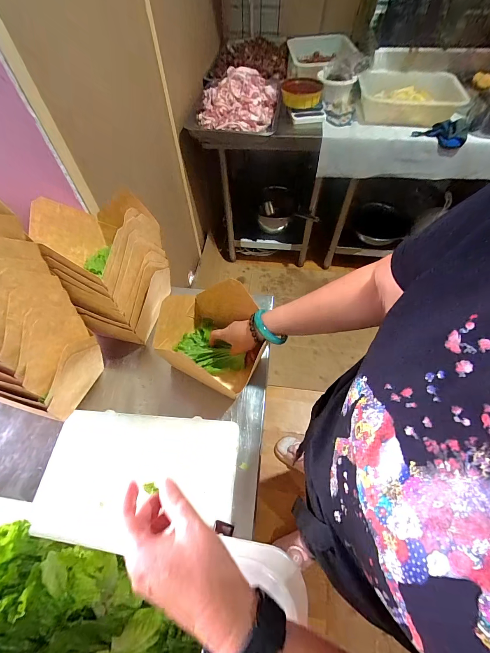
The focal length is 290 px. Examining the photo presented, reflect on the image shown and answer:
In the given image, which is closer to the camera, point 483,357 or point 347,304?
point 483,357

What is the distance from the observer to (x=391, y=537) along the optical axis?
19.2 centimetres

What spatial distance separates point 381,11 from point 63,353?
1684 mm

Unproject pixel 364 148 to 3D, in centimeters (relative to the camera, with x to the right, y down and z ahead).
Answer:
(44.2, -66.1, 106.0)

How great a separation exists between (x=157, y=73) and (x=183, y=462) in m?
1.064

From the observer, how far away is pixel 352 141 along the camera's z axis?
1.052 m

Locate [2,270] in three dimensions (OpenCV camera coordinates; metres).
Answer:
(-0.299, -0.069, 0.353)

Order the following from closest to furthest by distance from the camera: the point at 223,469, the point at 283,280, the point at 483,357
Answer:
1. the point at 483,357
2. the point at 223,469
3. the point at 283,280

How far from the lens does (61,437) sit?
51.5 cm

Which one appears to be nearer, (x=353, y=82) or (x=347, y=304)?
(x=347, y=304)

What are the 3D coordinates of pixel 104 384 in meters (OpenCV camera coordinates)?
(-0.285, 0.118, 0.581)

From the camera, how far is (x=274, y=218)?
62.81 inches

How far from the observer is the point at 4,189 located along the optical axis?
56.3 cm

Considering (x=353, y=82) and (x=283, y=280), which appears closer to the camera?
(x=353, y=82)

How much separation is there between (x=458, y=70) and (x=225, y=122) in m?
0.939

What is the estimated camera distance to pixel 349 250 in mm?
1617

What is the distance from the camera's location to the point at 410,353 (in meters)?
0.237

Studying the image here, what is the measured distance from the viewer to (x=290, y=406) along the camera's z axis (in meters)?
1.350

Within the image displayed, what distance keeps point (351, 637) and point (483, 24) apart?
83.40 inches

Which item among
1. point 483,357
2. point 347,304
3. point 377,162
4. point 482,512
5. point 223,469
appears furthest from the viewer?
point 377,162

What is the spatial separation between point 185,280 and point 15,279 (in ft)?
3.863

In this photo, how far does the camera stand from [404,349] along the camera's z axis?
242 millimetres

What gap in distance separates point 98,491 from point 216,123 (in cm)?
124.8
